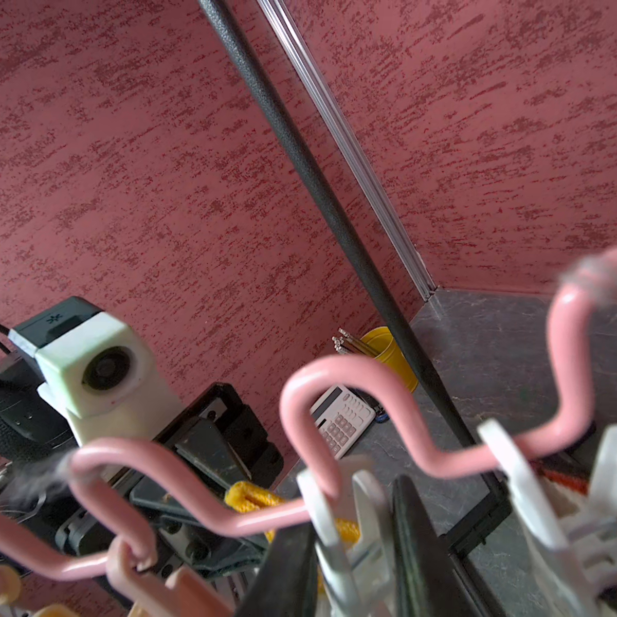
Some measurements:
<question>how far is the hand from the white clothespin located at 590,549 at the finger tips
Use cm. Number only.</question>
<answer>5.5</answer>
